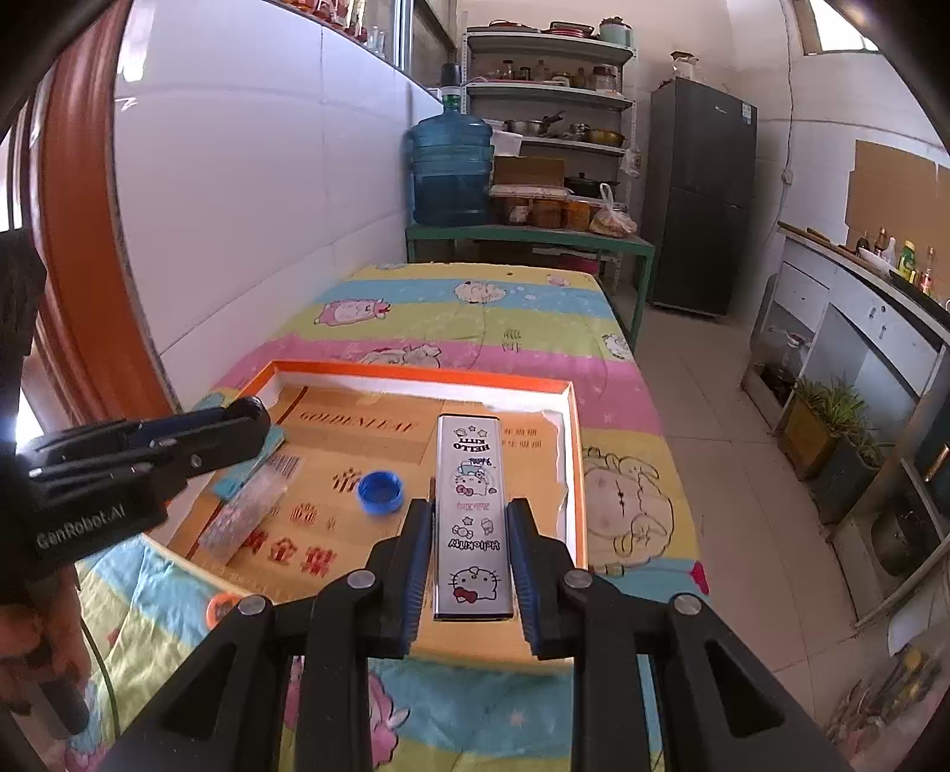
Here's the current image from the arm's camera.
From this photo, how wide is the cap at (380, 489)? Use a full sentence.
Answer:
For the cap at (380, 489), the width is 1.2 inches.
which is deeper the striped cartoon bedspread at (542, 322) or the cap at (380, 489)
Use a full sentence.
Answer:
Out of the striped cartoon bedspread and the cap at (380, 489), the one further from the camera is the striped cartoon bedspread.
